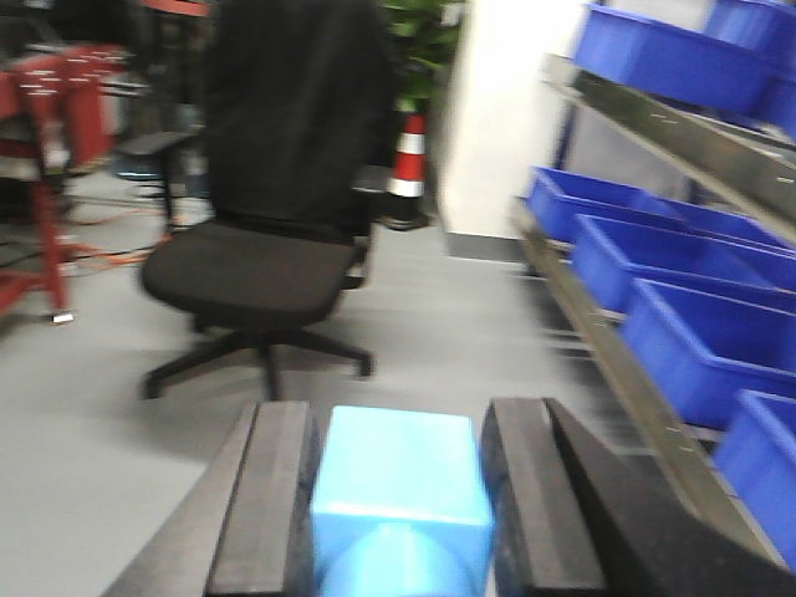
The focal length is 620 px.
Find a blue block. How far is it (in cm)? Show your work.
Location: (402, 510)
Opposite edges: (312, 501), (488, 501)
Apparent size = 488 - 312 = 176 px
Real size ≈ 2.7 cm
Distance from the camera = focal length · real size / apparent size = 620 · 2.7 / 176 = 9.5 cm
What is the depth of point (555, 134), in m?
2.28
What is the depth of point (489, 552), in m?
0.10
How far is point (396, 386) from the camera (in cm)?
178.4
